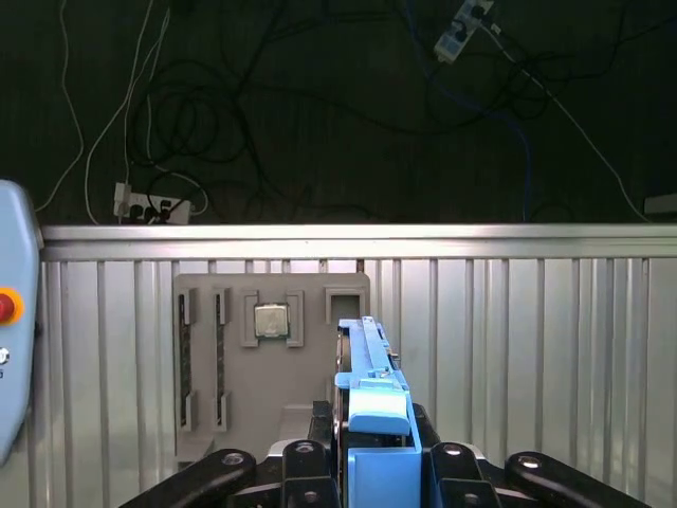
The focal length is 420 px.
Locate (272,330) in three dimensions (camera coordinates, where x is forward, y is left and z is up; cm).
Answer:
(43.2, 6.8, -7.3)

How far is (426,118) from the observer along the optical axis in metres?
1.291

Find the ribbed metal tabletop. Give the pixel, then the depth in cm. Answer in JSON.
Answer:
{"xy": [529, 350], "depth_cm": 46.3}

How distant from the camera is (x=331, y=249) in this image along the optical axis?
1.486 feet

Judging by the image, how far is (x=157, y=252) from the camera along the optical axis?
448 mm

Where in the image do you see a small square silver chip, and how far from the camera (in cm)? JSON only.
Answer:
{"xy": [272, 321], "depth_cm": 43.2}

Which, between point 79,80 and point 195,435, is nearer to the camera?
point 195,435

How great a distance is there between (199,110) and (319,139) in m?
0.378

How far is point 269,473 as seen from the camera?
105 mm

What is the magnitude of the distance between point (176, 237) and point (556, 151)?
1260 mm

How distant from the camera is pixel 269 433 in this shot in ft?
1.466

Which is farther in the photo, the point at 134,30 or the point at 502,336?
the point at 134,30

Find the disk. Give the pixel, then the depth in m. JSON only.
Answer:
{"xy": [343, 411], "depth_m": 0.131}

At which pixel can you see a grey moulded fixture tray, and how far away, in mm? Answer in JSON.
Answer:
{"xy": [213, 319], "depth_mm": 428}

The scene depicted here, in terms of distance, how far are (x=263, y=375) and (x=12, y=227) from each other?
0.290 meters

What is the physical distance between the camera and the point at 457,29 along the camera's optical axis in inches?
50.26

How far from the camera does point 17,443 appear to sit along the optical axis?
0.448m

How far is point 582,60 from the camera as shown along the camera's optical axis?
1.294 meters

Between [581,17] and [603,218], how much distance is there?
0.629m

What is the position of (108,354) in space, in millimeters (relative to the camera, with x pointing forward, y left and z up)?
(450, 250, -102)

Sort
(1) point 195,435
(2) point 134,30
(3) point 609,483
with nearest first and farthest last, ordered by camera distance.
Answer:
(1) point 195,435, (3) point 609,483, (2) point 134,30
